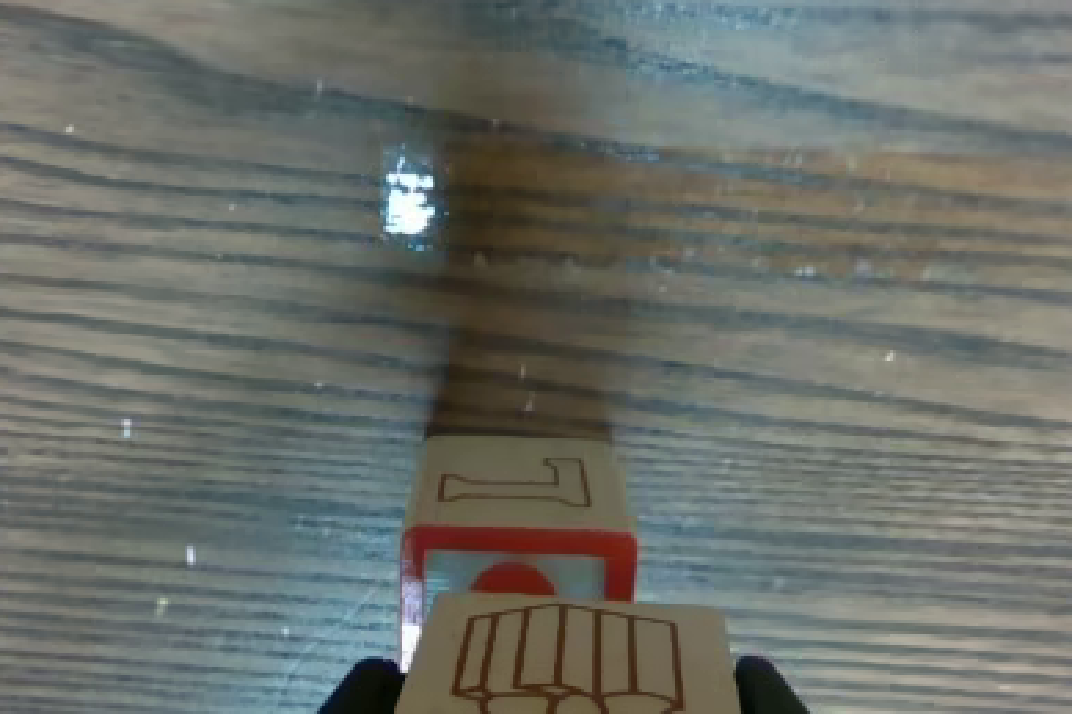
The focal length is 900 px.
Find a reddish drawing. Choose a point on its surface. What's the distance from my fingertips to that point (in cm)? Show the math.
Where the fingertips would meet: at (531, 713), depth ~ 9.5 cm
Reddish drawing: at (571, 671), depth ~ 8.4 cm
Forward = object depth - fingertip depth = 8.4 - 9.5 = -1.1 cm
Right of the fingertips ~ 0.4 cm
Down from the fingertips ~ -0.8 cm
Straight-line distance = sqrt(forward**2 + right**2 + down**2) = sqrt((-1.1)**2 + 0.4**2 + (-0.8)**2) = 1.4 cm
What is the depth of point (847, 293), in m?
0.132
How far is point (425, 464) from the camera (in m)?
0.126
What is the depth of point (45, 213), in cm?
12.5
